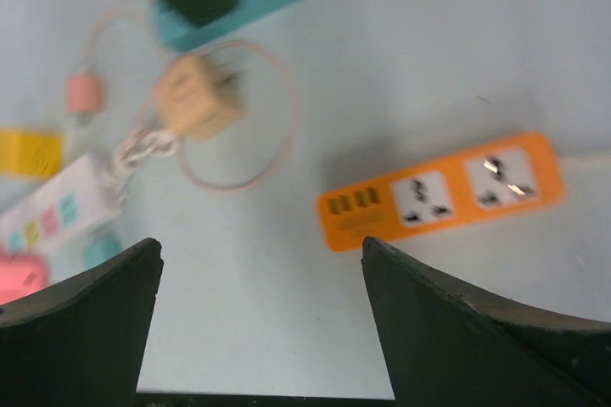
Query: Reading this photo right to left, which comes first, the yellow block at pixel (x=25, y=148) or the orange power strip?
Result: the orange power strip
Query: If a spotlight crossed the photo starting at the right edge, would it light the orange power strip before or after lighting the centre?
Result: before
Query: Raising the minimum range of a depth filter until one of the orange power strip or the yellow block at pixel (x=25, y=148) is dropped, which goes first?
Result: the orange power strip
Query: Which side of the image has the yellow block at pixel (x=25, y=148) in it, left or right?
Result: left
Query: A robot must reject the incorrect claim about distance to the camera. Which does it reject: the orange power strip is nearer or the yellow block at pixel (x=25, y=148) is nearer?
Result: the yellow block is nearer
